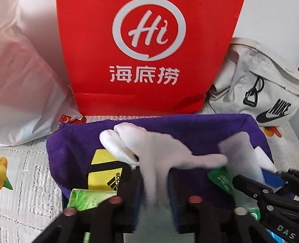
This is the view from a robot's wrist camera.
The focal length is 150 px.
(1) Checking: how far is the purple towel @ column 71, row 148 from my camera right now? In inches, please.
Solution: 7.1
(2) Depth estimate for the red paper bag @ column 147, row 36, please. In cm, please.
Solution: 15.9
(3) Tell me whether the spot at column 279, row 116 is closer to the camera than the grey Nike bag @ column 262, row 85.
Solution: No.
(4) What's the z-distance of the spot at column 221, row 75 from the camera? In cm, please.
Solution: 25.5
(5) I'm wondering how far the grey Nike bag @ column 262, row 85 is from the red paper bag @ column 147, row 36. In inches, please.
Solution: 9.2
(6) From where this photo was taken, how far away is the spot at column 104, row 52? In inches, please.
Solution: 6.7
